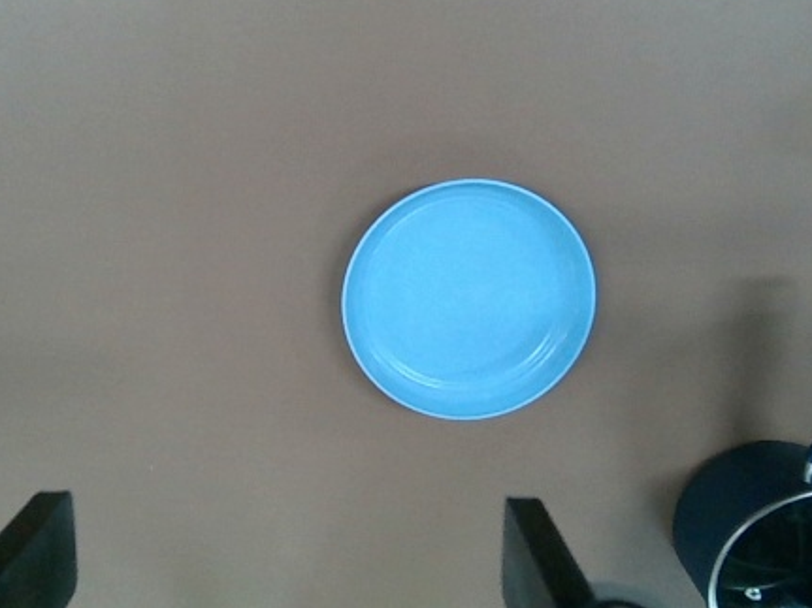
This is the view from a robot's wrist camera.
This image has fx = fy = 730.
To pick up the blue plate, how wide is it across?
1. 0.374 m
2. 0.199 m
2
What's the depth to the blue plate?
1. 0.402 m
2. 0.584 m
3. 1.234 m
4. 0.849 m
2
